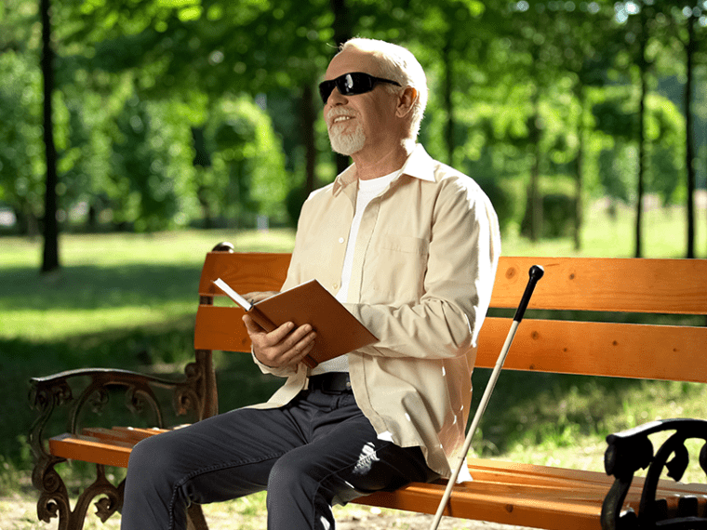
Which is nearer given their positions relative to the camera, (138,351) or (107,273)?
(138,351)

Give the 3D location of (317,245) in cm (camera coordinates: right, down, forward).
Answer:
(-13, -7, 321)

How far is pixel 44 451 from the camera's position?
11.4ft

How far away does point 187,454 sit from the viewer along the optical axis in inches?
110

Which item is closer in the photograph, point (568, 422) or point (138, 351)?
point (568, 422)

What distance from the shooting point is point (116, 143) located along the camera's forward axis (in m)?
41.3

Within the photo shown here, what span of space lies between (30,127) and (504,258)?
97.2 ft

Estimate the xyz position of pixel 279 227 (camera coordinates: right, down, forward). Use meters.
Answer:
(-4.63, -2.36, 55.40)

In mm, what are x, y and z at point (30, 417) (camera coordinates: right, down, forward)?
(-2427, 1142, 6642)

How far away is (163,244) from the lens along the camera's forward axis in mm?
35148

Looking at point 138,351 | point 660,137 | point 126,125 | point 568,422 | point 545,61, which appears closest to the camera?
point 568,422

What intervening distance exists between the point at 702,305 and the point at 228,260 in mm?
2017

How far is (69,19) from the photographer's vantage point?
301 inches

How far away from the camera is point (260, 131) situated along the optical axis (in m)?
39.5

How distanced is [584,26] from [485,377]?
7913 millimetres

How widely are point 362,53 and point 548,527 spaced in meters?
1.65

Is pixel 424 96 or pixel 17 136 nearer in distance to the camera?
pixel 424 96

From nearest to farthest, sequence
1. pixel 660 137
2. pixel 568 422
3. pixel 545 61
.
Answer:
pixel 568 422 → pixel 545 61 → pixel 660 137

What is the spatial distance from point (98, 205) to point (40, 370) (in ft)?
138

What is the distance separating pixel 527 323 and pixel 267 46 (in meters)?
4.89

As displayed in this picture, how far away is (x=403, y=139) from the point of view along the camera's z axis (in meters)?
3.13

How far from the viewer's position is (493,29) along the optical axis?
729 centimetres

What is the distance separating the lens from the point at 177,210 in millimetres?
43366
